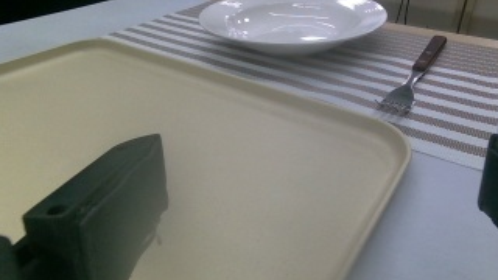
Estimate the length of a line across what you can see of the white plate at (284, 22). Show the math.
Physical span ≈ 19.2 cm
Opposite edges: (199, 22), (383, 22)
Span in pixels = 383 − 199 = 184 px
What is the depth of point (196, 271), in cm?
15.1
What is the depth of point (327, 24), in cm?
41.8
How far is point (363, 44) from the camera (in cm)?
39.3
